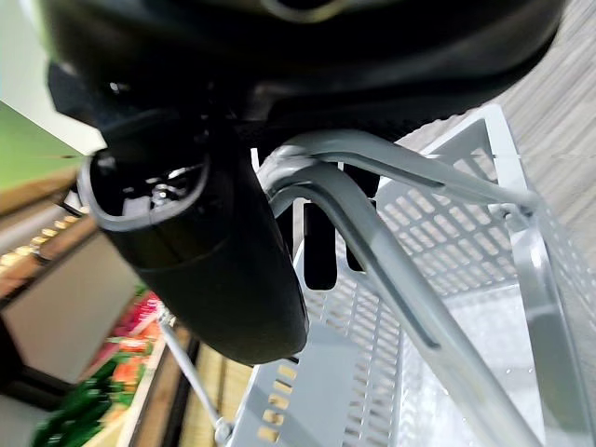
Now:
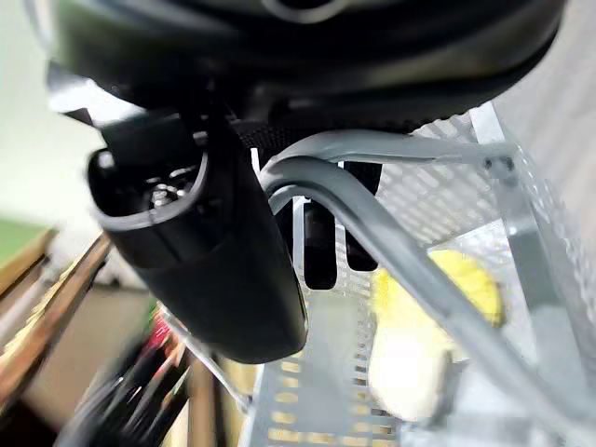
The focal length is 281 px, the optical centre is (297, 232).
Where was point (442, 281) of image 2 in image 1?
moved
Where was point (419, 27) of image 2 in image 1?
on the gripper
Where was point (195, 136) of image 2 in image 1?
on the gripper
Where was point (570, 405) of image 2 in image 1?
out of view
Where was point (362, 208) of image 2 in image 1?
moved
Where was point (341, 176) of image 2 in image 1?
moved
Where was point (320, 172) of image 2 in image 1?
moved
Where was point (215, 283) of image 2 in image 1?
on the gripper
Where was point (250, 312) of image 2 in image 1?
on the gripper
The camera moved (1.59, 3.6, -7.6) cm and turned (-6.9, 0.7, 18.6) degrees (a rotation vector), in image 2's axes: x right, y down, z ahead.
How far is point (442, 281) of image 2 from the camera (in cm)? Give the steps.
Match in image 1: it moved, so can't triangulate
Depth ≈ 8.4 cm
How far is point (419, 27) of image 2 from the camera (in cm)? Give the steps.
Match in image 1: it moves with the camera, so can't triangulate
Depth ≈ 4.3 cm
